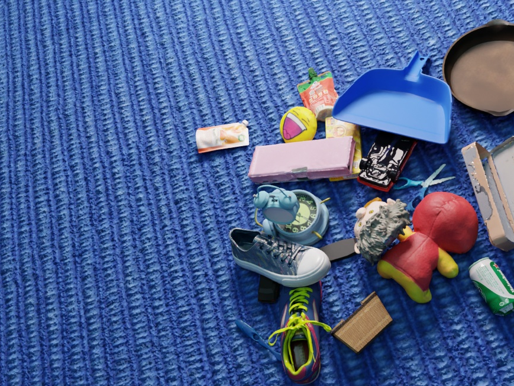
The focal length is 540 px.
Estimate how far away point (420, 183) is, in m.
1.10
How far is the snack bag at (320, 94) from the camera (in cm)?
125.7
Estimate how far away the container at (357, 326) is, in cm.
100.5
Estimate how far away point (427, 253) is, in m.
0.97
